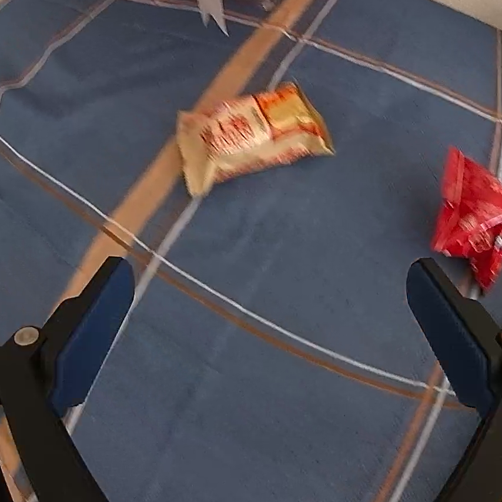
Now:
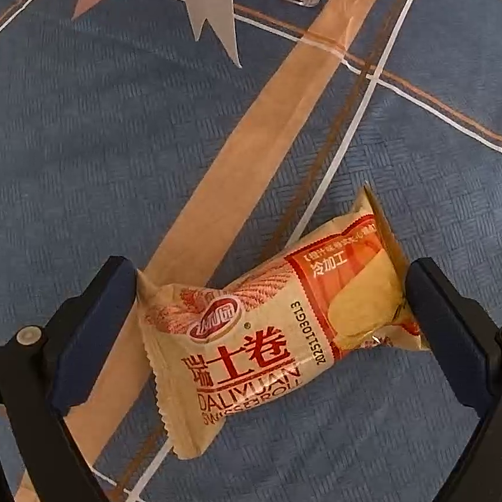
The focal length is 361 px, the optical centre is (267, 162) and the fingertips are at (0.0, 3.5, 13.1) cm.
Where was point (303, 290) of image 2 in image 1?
[257, 105]
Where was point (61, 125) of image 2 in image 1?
[129, 71]
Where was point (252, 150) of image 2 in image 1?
[233, 74]
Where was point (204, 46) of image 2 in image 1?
[208, 30]
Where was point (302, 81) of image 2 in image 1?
[262, 43]
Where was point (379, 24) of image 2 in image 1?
[310, 13]
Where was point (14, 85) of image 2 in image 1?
[94, 55]
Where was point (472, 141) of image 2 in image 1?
[361, 67]
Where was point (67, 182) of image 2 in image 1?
[136, 96]
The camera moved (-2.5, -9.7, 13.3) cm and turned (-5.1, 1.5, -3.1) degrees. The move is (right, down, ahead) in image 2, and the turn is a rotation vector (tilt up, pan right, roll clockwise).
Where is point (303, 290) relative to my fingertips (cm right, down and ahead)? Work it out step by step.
In image 1: (257, 105)
Lens distortion: small
Corrected for the turn = (257, 105) rotated by (5.1, -1.5, 3.1) degrees = (251, 71)
Disparity in y = 71 - 290 = -219 px
Pixels from centre = 71 - 162 = -91 px
Depth = (focal length * move down - pixels from centre * move ahead) / disparity = (361 * (-9.7) - (-91) * 13.3) / (-219) = (-3501.7 - (-1210.3)) / (-219) = -2291.4 / (-219) = 10.5 cm
Right of the camera ≈ 1.1 cm
Down from the camera ≈ 3.9 cm
From the fingertips = (right, down, depth) - fingertips = (1.1, 3.9, 10.5) - (0.0, 3.5, 13.1) = (1.1, 0.4, -2.6) cm
Between the fingers? maybe
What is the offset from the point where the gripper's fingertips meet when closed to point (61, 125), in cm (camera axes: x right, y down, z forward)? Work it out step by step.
In image 1: (129, 71)
Lens distortion: too large to triangulate
Depth ≈ 15.9 cm
Right of the camera ≈ -10.3 cm
Down from the camera ≈ -1.9 cm
From the fingertips = (right, down, depth) - fingertips = (-10.3, -1.9, 15.9) - (0.0, 3.5, 13.1) = (-10.3, -5.4, 2.8) cm
Between the fingers? no
